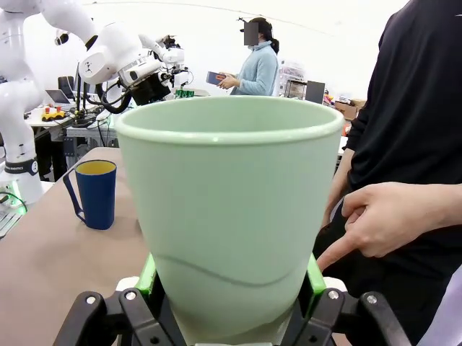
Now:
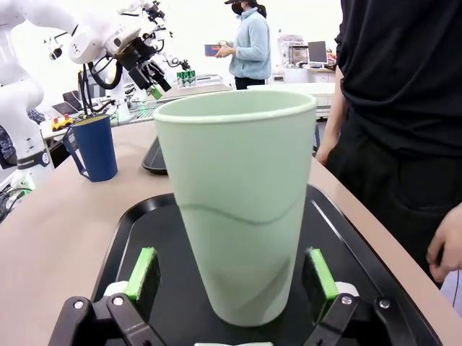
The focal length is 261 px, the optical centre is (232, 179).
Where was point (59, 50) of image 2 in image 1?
[66, 36]
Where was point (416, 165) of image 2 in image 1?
[394, 278]
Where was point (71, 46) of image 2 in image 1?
[83, 63]
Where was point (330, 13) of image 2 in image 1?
[337, 55]
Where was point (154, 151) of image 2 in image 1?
hidden
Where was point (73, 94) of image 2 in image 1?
[68, 80]
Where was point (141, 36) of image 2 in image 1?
[159, 75]
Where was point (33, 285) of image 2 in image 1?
out of view
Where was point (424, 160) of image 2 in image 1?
[403, 276]
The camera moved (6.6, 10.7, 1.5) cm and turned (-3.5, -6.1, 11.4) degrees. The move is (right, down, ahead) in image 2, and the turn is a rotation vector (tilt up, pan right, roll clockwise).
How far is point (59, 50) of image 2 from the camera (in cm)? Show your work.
Match in image 1: (66, 36)
Lens distortion: too large to triangulate
Depth by eye ≈ 176.7 cm
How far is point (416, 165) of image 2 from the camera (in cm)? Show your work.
Match in image 1: (394, 278)
Lens distortion: too large to triangulate
Depth by eye ≈ 32.0 cm
